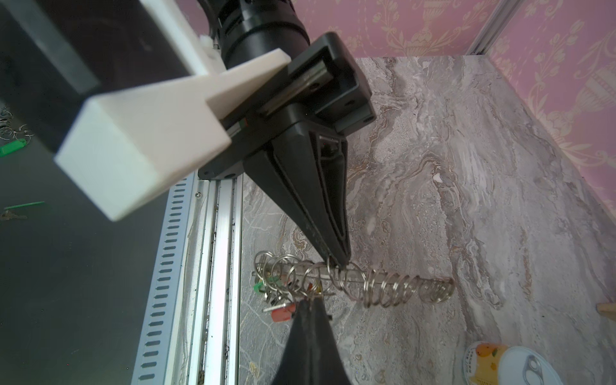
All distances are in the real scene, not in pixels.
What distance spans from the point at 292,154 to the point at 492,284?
42.3 centimetres

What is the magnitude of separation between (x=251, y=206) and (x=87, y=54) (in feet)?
1.179

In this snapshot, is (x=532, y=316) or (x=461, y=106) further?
(x=461, y=106)

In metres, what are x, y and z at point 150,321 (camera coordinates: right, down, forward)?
(-0.223, 0.177, 0.303)

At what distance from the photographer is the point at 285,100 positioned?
0.114 m

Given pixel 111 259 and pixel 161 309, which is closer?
pixel 161 309

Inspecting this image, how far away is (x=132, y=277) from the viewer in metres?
0.327

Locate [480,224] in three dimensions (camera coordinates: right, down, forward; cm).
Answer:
(31.6, 6.5, 39.9)

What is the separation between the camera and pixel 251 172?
0.125 meters

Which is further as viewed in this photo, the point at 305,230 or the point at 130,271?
the point at 130,271

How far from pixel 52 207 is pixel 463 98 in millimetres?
888

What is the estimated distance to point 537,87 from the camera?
1.830ft

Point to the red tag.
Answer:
(281, 313)

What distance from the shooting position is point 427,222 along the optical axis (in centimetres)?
39.5

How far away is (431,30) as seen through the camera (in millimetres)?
644

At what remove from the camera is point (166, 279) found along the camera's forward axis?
328 millimetres

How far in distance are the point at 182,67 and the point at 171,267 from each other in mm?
361

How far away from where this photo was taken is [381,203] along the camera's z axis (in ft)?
1.339
